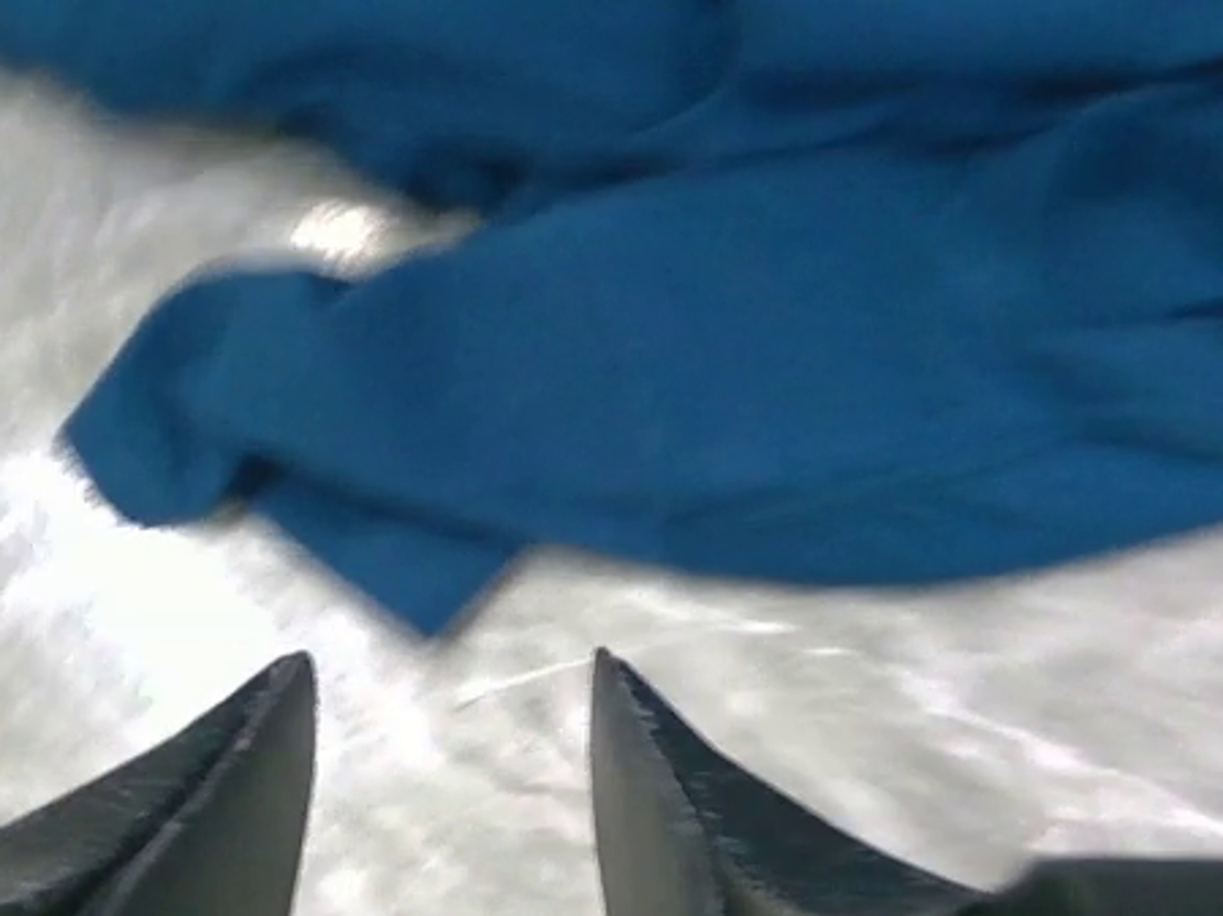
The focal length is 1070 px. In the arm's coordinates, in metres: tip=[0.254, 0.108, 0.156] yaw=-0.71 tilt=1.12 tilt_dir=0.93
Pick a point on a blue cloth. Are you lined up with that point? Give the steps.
Blue cloth: at (903, 254)
Where the gripper would land if lowered straight down: (549, 745)
Offset right in the picture ≈ 0.094 m
Offset up in the picture ≈ 0.118 m
Picture right, in the arm's axes = (cos(yaw), sin(yaw)) = (cos(-0.71), sin(-0.71)) = (0.758, -0.652)
Picture up, in the arm's axes = (-sin(yaw), cos(yaw)) = (0.652, 0.758)
Move = offset right × picture right + offset up × picture up = 0.094 × (0.758, -0.652) + 0.118 × (0.652, 0.758) = (0.148, 0.028) m
Target = tip + move = (0.254, 0.108) + (0.148, 0.028) = (0.402, 0.136) m
Length of the move = √(0.148² + 0.028²) = 0.151 m
Lined up (within 0.02 m)? 0.151 ≥ 0.02, so no
